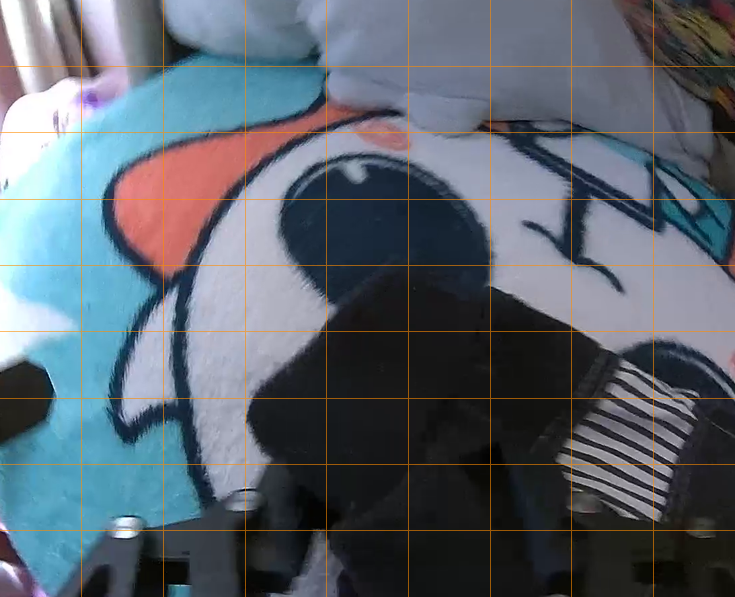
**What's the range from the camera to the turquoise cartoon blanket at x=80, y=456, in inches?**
5

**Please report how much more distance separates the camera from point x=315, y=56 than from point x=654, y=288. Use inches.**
5

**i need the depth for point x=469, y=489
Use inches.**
4

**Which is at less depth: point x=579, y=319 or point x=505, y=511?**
point x=505, y=511

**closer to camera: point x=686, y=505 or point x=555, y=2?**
point x=686, y=505

